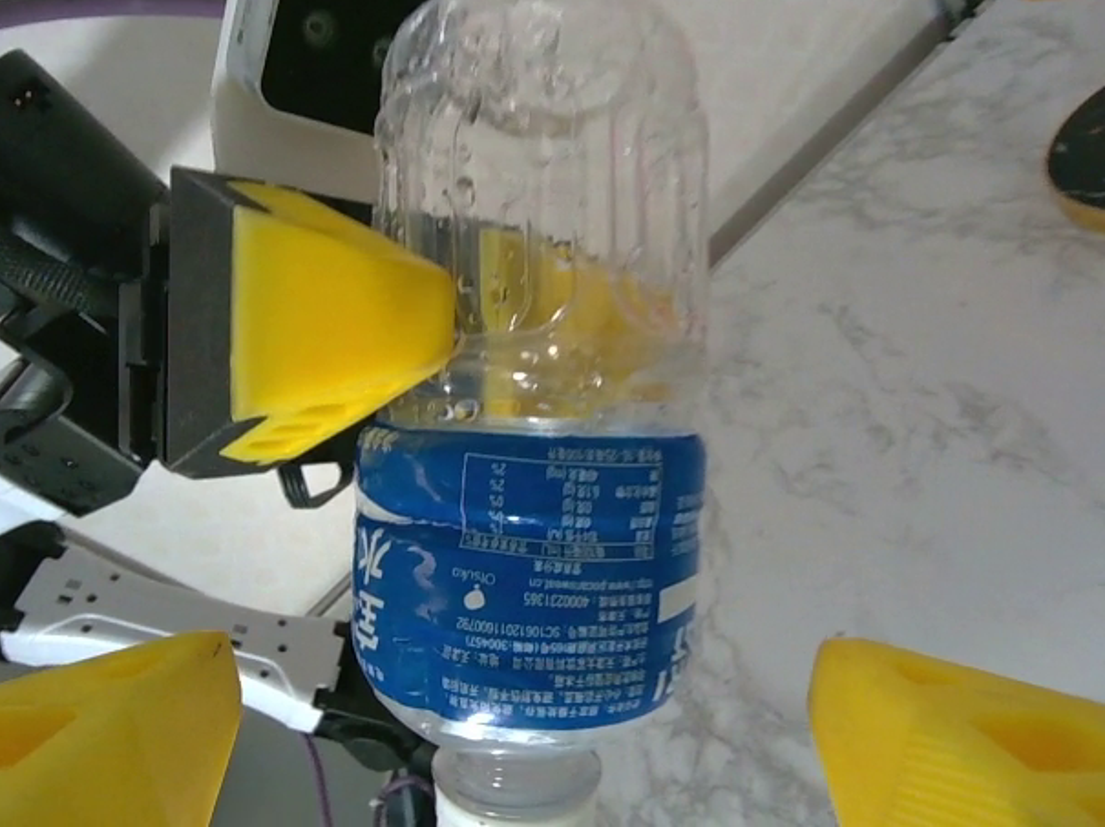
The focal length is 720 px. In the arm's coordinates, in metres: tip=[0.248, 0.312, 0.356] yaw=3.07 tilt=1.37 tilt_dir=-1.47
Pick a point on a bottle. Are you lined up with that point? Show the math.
Bottle: at (530, 555)
Spot straight below the gripper: below the picture
Gap right in the picture ~ 0.001 m
Gap up in the picture ~ 0.018 m
Picture right, in the arm's axes = (cos(yaw), sin(yaw)) = (cos(3.07), sin(3.07)) = (-0.997, 0.072)
Picture up, in the arm's axes = (-sin(yaw), cos(yaw)) = (-0.072, -0.997)
Move = gap right * picture right + gap up * picture up = 0.001 * (-0.997, 0.072) + 0.018 * (-0.072, -0.997) = (-0.002, -0.018) m
New position = tip + move = (0.248, 0.312) + (-0.002, -0.018) = (0.246, 0.294) m
Distance to move = sqrt((-0.002)**2 + (-0.018)**2) = 0.018 m
Lined up (within 0.02 m)? 0.018 < 0.02, so yes
